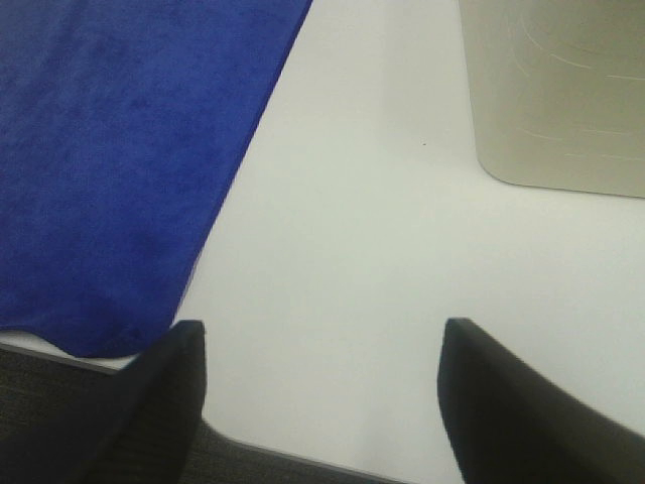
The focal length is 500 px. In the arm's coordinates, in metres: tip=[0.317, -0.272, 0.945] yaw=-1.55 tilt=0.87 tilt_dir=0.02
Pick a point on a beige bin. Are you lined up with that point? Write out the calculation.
Beige bin: pixel (556, 66)
Going straight down, the gripper lands at: (312, 447)
Offset right in the picture ≈ 0.146 m
Offset up in the picture ≈ 0.202 m
Picture right, in the arm's axes = (cos(yaw), sin(yaw)) = (cos(-1.55), sin(-1.55)) = (0.021, -1.000)
Picture up, in the arm's axes = (-sin(yaw), cos(yaw)) = (1.000, 0.021)
Move = offset right · picture right + offset up · picture up = 0.146 · (0.021, -1.000) + 0.202 · (1.000, 0.021) = (0.205, -0.142) m
Goal = tip + move = (0.317, -0.272) + (0.205, -0.142) = (0.522, -0.414) m
Distance to move = √(0.205² + (-0.142)²) = 0.249 m
Lined up (within 0.02 m)? 0.249 ≥ 0.02, so no
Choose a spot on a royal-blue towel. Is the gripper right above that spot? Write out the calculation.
Royal-blue towel: pixel (133, 100)
Going straight down, the gripper lands at: (312, 447)
Offset right in the picture ≈ -0.157 m
Offset up in the picture ≈ 0.279 m
Picture right, in the arm's axes = (cos(yaw), sin(yaw)) = (cos(-1.55), sin(-1.55)) = (0.021, -1.000)
Picture up, in the arm's axes = (-sin(yaw), cos(yaw)) = (1.000, 0.021)
Move = offset right · picture right + offset up · picture up = -0.157 · (0.021, -1.000) + 0.279 · (1.000, 0.021) = (0.276, 0.163) m
Goal = tip + move = (0.317, -0.272) + (0.276, 0.163) = (0.593, -0.109) m
Distance to move = √(0.276² + 0.163²) = 0.321 m
Lined up (within 0.02 m)? 0.321 ≥ 0.02, so no
